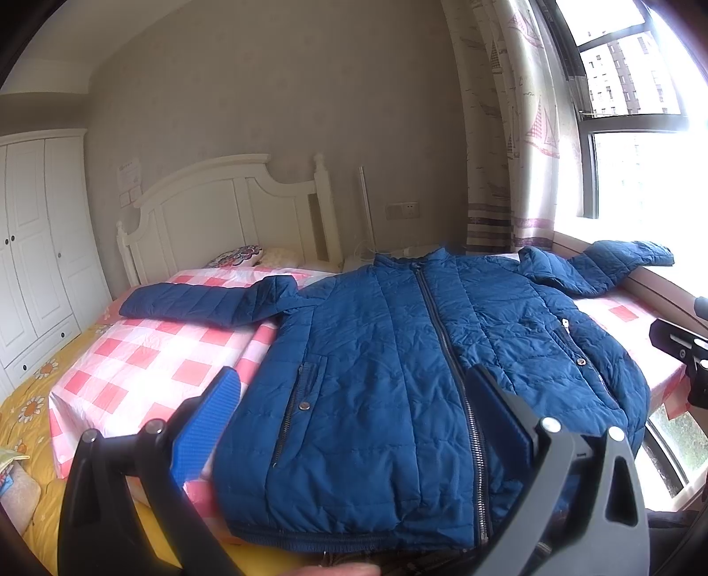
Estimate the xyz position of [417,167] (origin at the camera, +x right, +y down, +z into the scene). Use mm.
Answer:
(326, -635, 1271)

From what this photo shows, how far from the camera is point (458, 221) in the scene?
137.5 cm

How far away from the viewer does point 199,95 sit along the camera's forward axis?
3.602 feet

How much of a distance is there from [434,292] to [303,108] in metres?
1.228

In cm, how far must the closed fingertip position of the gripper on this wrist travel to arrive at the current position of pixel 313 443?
13.3

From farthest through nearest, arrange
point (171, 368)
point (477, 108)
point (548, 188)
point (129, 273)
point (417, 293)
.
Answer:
point (129, 273)
point (477, 108)
point (548, 188)
point (417, 293)
point (171, 368)

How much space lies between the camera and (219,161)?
47.98 inches

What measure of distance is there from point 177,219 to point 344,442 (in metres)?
1.640

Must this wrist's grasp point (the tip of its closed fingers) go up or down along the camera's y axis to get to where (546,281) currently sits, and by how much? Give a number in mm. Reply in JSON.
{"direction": "up", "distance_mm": 54}

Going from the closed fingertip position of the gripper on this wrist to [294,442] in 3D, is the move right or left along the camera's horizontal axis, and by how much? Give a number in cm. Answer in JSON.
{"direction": "left", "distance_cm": 5.3}

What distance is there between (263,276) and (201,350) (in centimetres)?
35.8

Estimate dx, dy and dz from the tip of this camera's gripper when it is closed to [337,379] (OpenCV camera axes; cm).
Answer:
(-1.7, 6.0, 16.0)

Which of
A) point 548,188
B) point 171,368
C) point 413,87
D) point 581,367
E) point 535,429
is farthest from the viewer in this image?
point 413,87

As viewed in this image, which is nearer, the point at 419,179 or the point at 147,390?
the point at 147,390

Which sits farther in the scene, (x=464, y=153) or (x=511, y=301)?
(x=464, y=153)

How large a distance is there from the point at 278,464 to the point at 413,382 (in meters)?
0.153

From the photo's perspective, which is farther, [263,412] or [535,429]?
[263,412]

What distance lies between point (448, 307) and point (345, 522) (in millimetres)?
330

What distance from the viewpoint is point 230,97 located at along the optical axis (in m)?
1.116

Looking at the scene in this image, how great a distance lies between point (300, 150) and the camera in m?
1.247

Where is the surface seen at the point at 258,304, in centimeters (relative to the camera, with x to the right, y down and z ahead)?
(-18.0, 2.3, 49.8)

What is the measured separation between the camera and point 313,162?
1272mm

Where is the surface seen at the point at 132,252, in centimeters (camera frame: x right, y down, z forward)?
(-152.9, -27.6, 143.2)

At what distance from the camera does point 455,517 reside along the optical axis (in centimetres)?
14.3

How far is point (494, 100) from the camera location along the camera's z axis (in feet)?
2.784

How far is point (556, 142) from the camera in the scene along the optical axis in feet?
1.772

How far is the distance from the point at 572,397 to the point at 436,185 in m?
1.317
